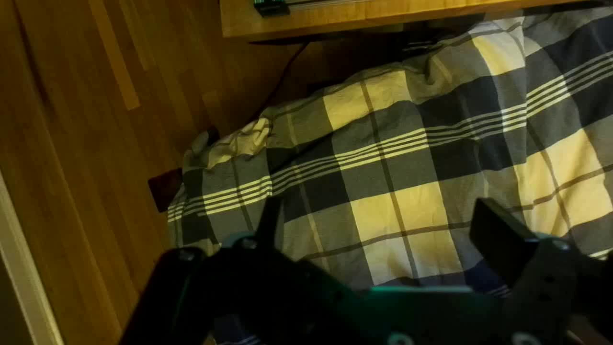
What is the distance between the camera and point [434, 305]?
[A] 162 mm [B] 91 mm
B
Is point [482, 233] in excess of 300 mm from the lens?
[A] No [B] Yes
A
How far apart, point to point, are point [335, 293] and point [434, 305]?
[A] 26 mm [B] 56 mm
A
Let me know the depth of point [425, 318].
[A] 152 mm [B] 28 mm [C] 49 mm [D] 86 mm
D
How far is point [347, 312] from me, looking through this camera?
[A] 111 mm [B] 38 mm [C] 55 mm [D] 78 mm
D
Tell me how far into the scene point [335, 293] sits, measured from the camera.
[A] 48 mm [B] 87 mm
B
what is distance of point [492, 321] to the camera
[A] 45 mm [B] 154 mm [C] 286 mm [D] 83 mm
D
